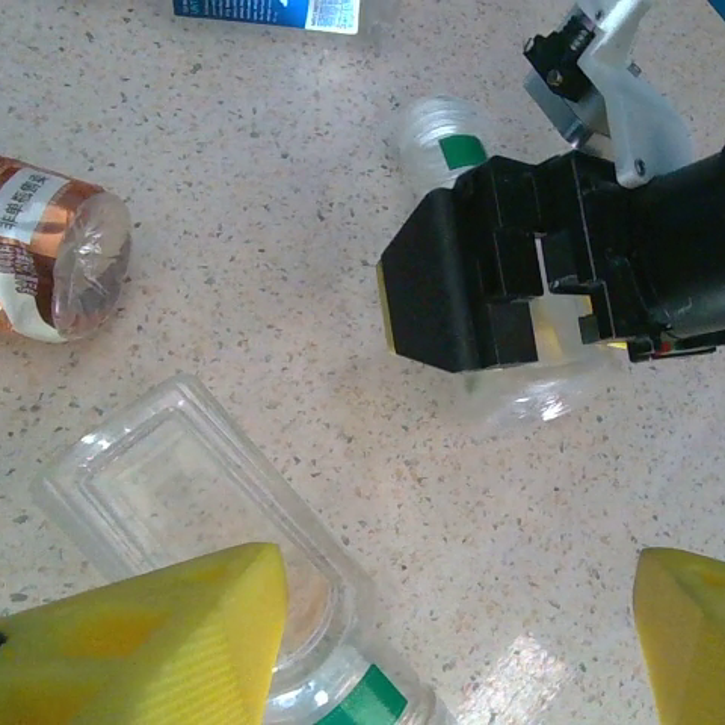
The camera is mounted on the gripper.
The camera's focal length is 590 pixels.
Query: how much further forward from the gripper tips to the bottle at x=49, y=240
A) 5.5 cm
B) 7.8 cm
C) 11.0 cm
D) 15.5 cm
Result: C
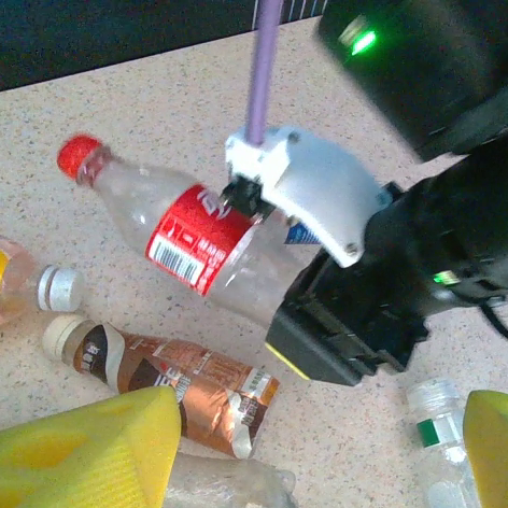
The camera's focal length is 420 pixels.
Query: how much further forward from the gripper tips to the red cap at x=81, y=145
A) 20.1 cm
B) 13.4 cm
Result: A
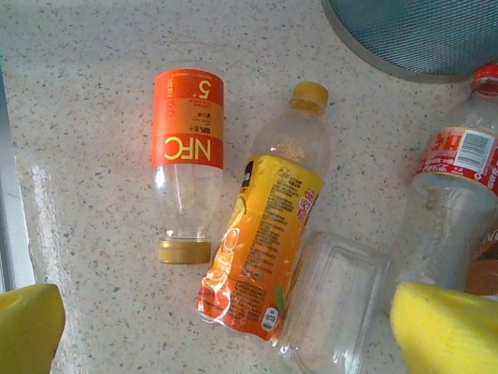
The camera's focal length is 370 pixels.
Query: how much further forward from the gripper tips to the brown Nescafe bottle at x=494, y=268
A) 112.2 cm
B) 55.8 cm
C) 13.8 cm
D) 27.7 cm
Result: C
